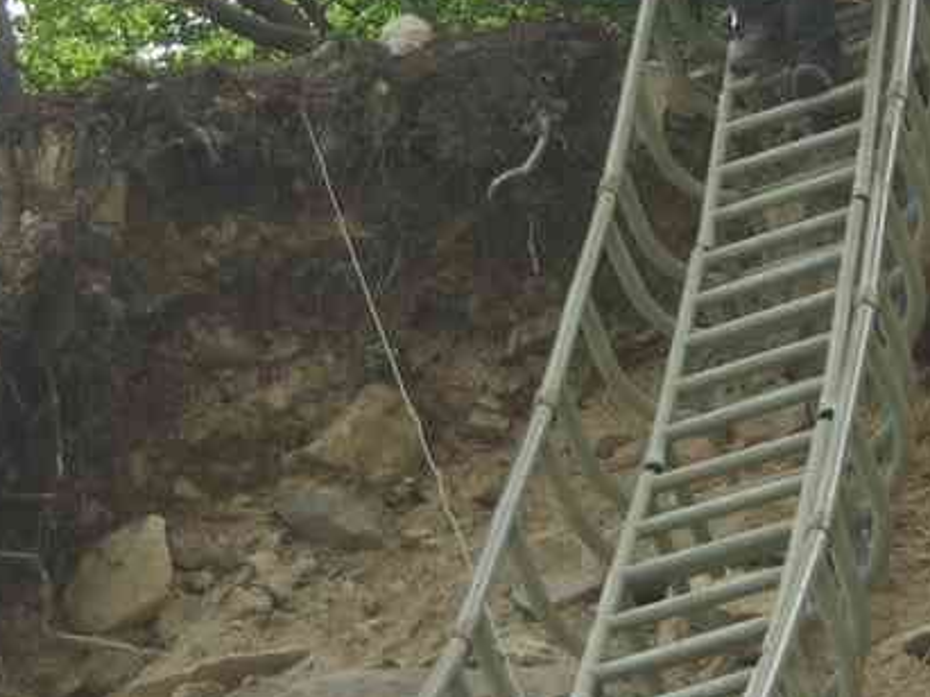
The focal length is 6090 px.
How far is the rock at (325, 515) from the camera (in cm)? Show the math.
Edge pixels: (275, 503), (387, 530)
Actual size ≈ 26.6 cm
Size in pixels = √((387 - 275)² + (530 - 503)²) = 115 px
Depth = focal length · actual size / size in pixels = 6090 · 26.6 / 115 = 1408.6 cm
